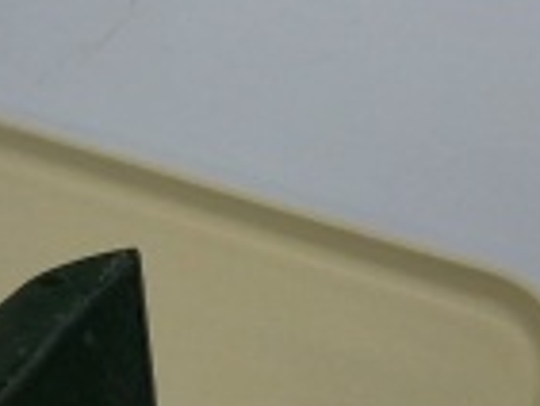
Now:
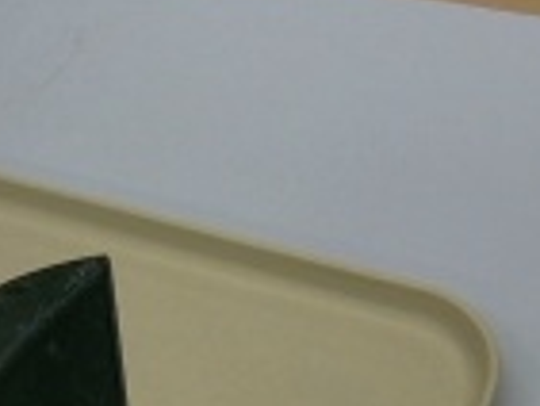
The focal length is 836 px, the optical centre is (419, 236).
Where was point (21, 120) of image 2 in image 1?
[75, 82]
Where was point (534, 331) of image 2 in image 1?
out of view
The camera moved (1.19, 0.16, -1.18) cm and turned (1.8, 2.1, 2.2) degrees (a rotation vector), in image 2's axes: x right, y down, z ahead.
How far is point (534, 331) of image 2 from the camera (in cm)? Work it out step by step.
Match in image 1: out of view, so can't triangulate
Depth by eye ≈ 26.7 cm
